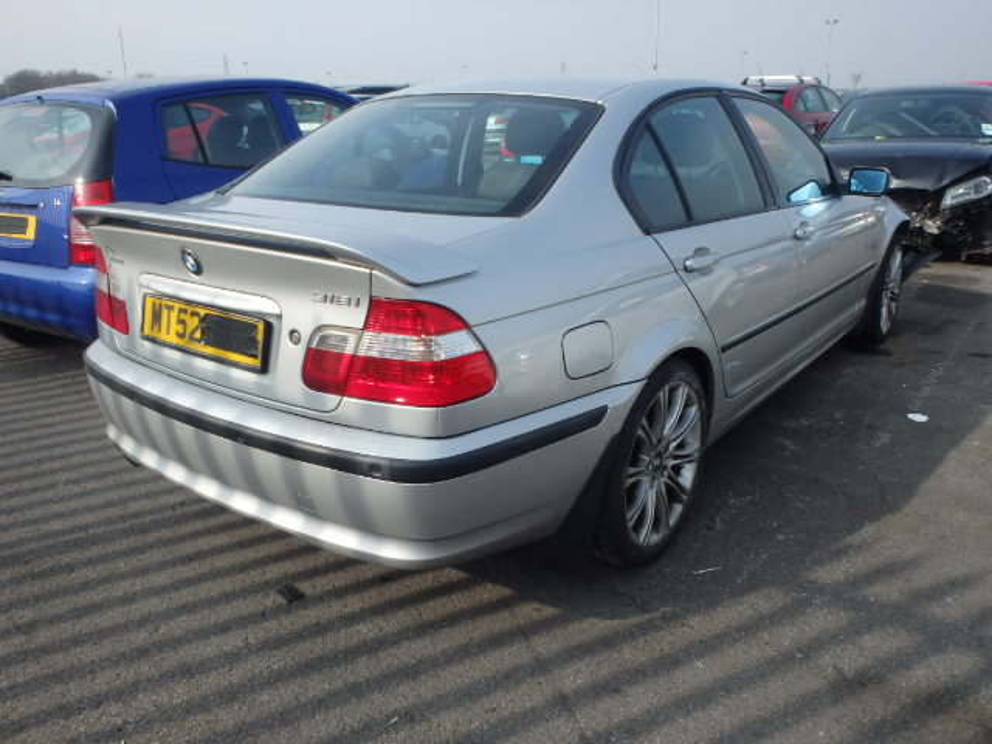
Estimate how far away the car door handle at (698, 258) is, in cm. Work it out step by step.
Edge pixels: (684, 260), (719, 260)
Physical size ≈ 10.0 cm
Size in the image = 719 − 684 = 35 px
Focal length ≈ 800 px
Depth = focal length × physical size / size in the image = 800 × 10.0 / 35 = 228.6 cm
